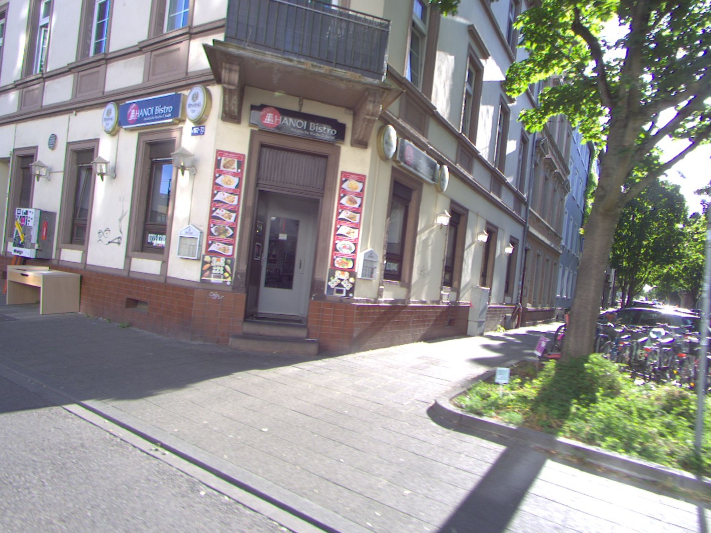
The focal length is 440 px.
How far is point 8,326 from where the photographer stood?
24.7 feet

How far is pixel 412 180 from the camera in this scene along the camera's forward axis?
362 inches

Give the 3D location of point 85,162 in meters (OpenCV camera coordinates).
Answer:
(-5.72, -2.13, 9.71)

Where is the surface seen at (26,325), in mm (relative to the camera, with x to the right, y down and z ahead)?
(-5563, 972, 7703)

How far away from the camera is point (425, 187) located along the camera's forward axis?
9.75 m

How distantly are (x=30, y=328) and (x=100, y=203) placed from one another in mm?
2797

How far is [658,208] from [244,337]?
27976 millimetres

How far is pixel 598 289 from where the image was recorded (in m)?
5.96

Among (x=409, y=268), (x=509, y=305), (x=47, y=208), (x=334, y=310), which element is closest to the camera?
(x=334, y=310)

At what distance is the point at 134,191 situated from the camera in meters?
8.40

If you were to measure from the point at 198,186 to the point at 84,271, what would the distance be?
3.67 m

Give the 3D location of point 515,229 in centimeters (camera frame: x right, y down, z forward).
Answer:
(623, -137, 1673)

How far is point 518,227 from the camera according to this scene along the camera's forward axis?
17151 mm

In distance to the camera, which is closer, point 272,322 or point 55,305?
point 272,322

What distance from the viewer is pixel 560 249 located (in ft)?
83.5

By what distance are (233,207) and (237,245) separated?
604mm

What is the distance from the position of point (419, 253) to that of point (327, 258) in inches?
116

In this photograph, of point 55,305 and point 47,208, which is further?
point 47,208

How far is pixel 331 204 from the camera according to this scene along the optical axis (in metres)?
7.63

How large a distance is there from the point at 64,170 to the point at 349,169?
6642mm

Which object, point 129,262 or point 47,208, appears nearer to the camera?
point 129,262

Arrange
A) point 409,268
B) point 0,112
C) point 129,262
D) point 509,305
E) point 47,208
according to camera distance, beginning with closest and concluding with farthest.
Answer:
point 129,262
point 409,268
point 47,208
point 0,112
point 509,305

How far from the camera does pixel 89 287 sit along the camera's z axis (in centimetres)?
896
